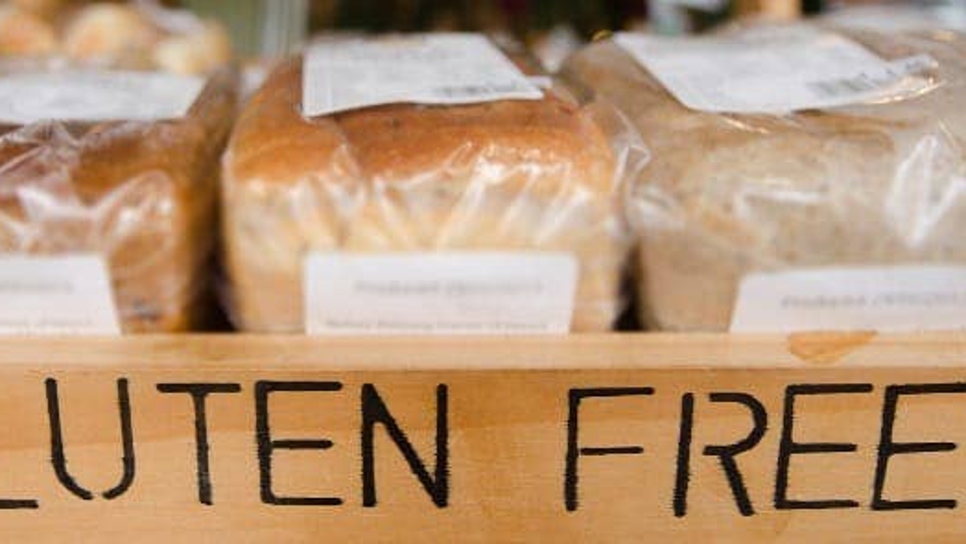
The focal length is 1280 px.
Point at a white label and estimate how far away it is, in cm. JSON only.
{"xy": [775, 70], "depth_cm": 39.2}
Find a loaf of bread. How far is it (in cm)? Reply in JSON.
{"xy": [421, 192], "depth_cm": 34.1}
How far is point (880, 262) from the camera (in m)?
0.343
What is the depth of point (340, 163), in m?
0.345
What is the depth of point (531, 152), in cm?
34.6
